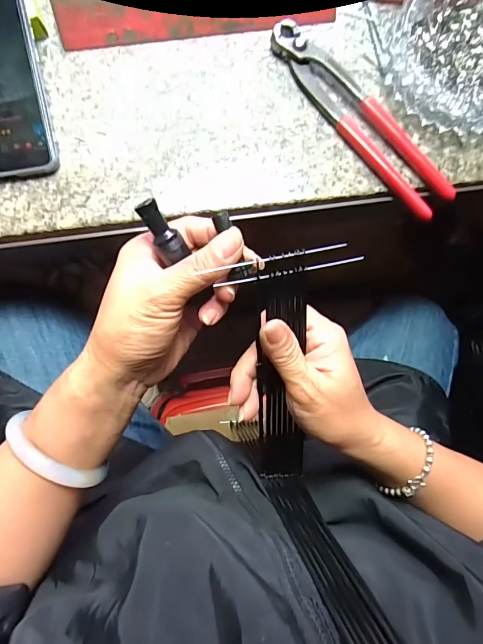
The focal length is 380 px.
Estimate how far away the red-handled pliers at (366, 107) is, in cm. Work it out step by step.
Opposite edges: (281, 20), (445, 200)
True size across the line of sight ≈ 20.2 cm
Size in pixels = √((445 − 281)² + (200 − 20)²) = 244 px
Depth = focal length × true size / size in pixels = 380 × 20.2 / 244 = 31.5 cm
